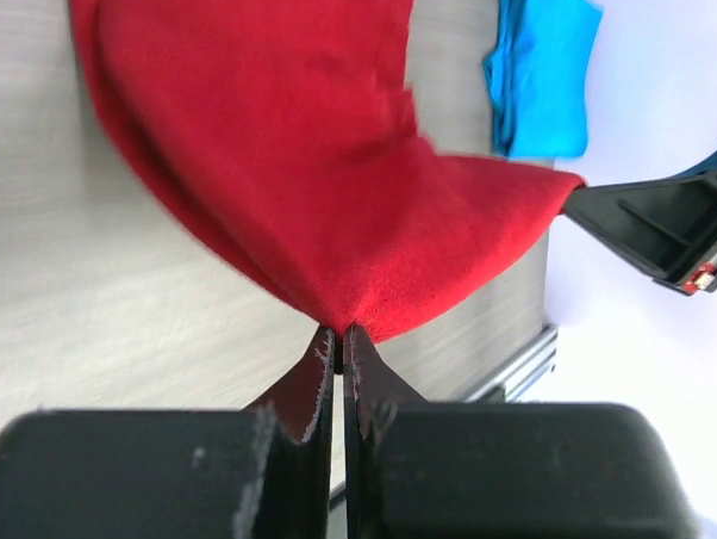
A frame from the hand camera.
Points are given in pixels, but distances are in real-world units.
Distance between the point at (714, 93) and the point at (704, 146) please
0.06 meters
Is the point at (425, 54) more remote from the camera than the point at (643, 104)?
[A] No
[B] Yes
A
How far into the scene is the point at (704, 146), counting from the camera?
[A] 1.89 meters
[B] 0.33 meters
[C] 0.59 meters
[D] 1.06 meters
C
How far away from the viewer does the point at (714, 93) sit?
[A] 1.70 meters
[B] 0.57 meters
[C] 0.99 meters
B
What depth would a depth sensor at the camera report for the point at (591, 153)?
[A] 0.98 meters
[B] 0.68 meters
B
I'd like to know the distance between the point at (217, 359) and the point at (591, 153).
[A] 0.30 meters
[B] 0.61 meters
B
